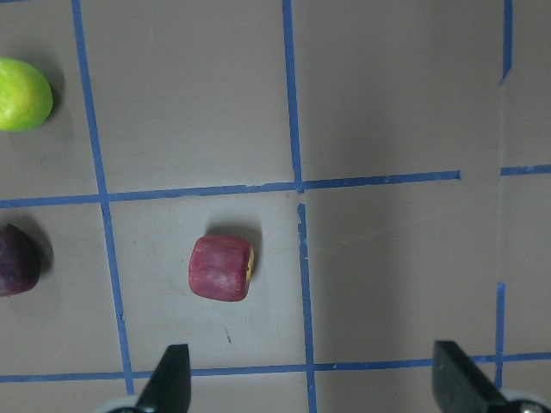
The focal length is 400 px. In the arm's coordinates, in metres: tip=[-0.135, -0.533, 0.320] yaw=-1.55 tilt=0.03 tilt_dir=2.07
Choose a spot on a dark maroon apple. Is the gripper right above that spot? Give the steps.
Dark maroon apple: pixel (20, 260)
Where the gripper would land: (297, 221)
Offset right in the picture ≈ -0.321 m
Offset up in the picture ≈ -0.033 m
Picture right, in the arm's axes = (cos(yaw), sin(yaw)) = (cos(-1.55), sin(-1.55)) = (0.021, -1.000)
Picture up, in the arm's axes = (-sin(yaw), cos(yaw)) = (1.000, 0.021)
Move = offset right × picture right + offset up × picture up = -0.321 × (0.021, -1.000) + (-0.033) × (1.000, 0.021) = (-0.040, 0.320) m
Goal = tip + move = (-0.135, -0.533) + (-0.040, 0.320) = (-0.175, -0.213) m
Distance to move = √((-0.040)² + 0.320²) = 0.322 m
Lined up (within 0.02 m)? 0.322 ≥ 0.02, so no
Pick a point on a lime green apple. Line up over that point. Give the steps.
Lime green apple: pixel (26, 90)
Where the gripper would land: (297, 221)
Offset right in the picture ≈ -0.282 m
Offset up in the picture ≈ 0.154 m
Picture right, in the arm's axes = (cos(yaw), sin(yaw)) = (cos(-1.55), sin(-1.55)) = (0.021, -1.000)
Picture up, in the arm's axes = (-sin(yaw), cos(yaw)) = (1.000, 0.021)
Move = offset right × picture right + offset up × picture up = -0.282 × (0.021, -1.000) + 0.154 × (1.000, 0.021) = (0.148, 0.285) m
Goal = tip + move = (-0.135, -0.533) + (0.148, 0.285) = (0.013, -0.248) m
Distance to move = √(0.148² + 0.285²) = 0.321 m
Already lined up (within 0.02 m)? 0.321 ≥ 0.02, so no
